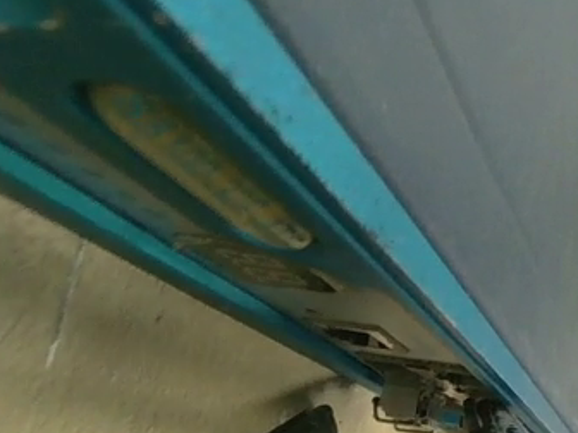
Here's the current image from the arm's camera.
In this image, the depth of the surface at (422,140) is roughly 0.072 meters.
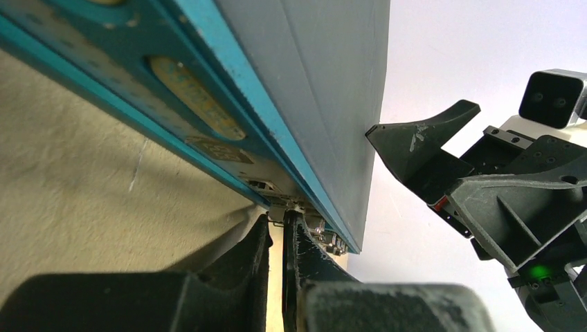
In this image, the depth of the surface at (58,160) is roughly 0.062 meters.
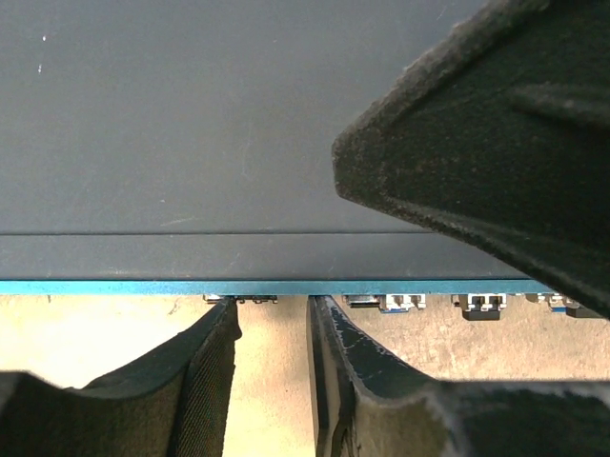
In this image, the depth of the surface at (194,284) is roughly 0.140 meters.
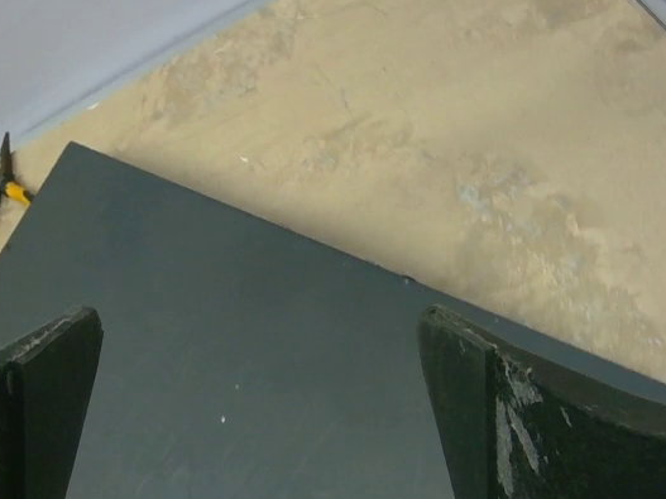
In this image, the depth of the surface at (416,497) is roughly 0.271 meters.
